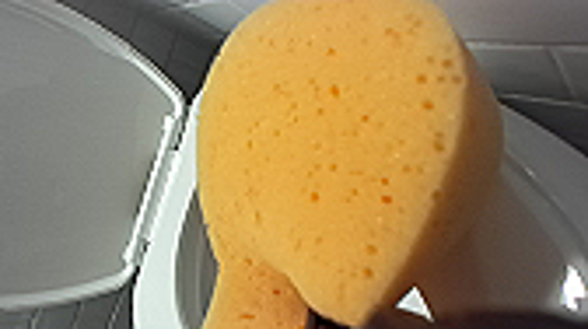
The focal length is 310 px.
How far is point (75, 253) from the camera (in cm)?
39.7
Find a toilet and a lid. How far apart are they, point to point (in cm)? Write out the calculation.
Toilet: at (103, 225), depth: about 40.8 cm
Lid: at (89, 106), depth: about 38.7 cm
Offset across the image: about 15.6 cm
Depth offset = 40.8 - 38.7 = 2.1 cm
Distance = sqrt(offset across the image^2 + depth offset^2) = sqrt(15.6^2 + 2.1^2) = 15.7 cm
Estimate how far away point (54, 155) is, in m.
0.383
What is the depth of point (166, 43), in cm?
63.0
